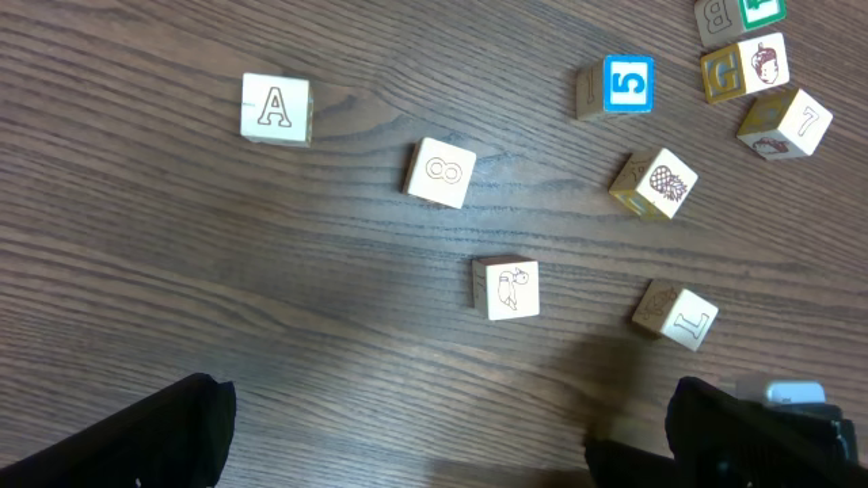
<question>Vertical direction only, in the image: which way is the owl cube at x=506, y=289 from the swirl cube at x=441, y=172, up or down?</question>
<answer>down</answer>
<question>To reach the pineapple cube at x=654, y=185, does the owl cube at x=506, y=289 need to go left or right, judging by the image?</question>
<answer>right</answer>
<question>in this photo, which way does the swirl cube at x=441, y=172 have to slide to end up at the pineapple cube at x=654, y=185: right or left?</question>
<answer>right</answer>
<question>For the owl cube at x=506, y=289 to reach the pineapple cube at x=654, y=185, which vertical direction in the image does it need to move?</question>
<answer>up</answer>
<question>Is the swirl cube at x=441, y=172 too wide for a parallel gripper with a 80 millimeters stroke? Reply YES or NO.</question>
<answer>NO</answer>
